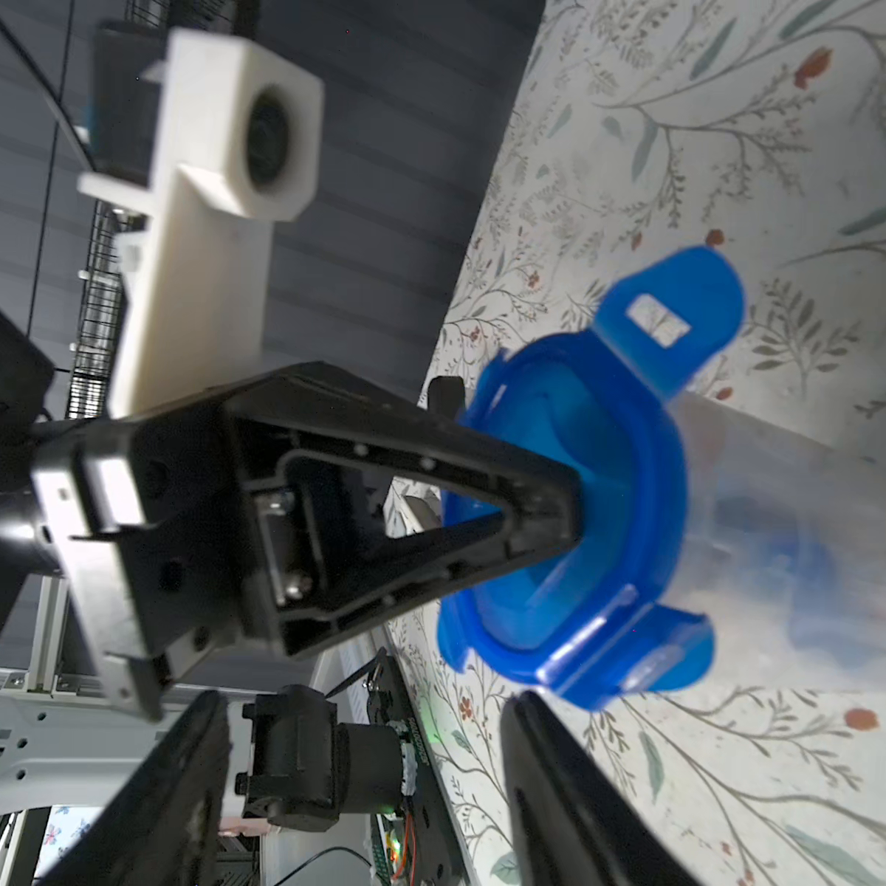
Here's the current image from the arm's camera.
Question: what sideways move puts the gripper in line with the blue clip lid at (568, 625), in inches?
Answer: Right by 1.6 inches.

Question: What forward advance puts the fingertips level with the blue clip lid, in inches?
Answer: ~0.6 inches.

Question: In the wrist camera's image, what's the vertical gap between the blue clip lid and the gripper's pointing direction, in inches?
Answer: Up by 0.2 inches.

